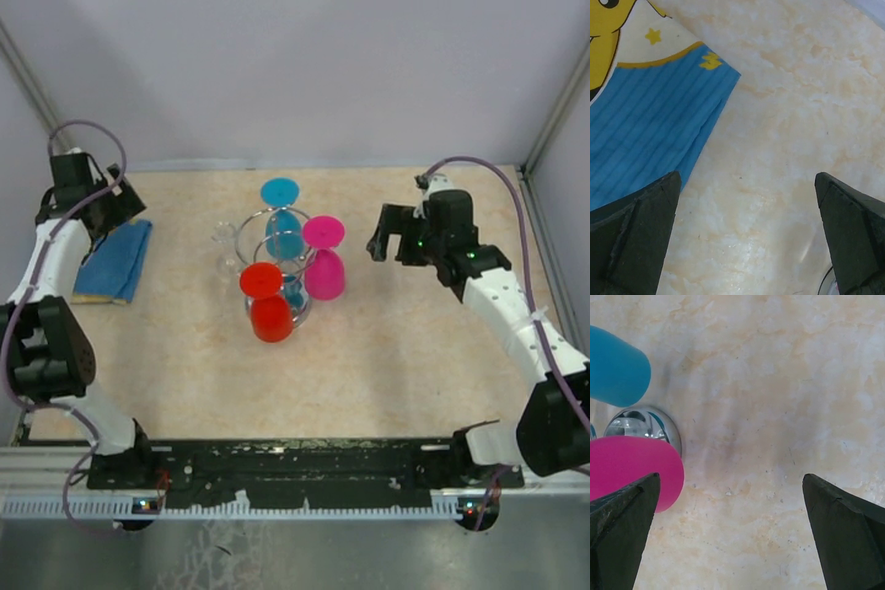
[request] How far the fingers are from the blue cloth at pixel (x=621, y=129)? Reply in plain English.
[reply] The straight-line distance between the gripper tips and the blue cloth at pixel (x=621, y=129) is 177 mm.
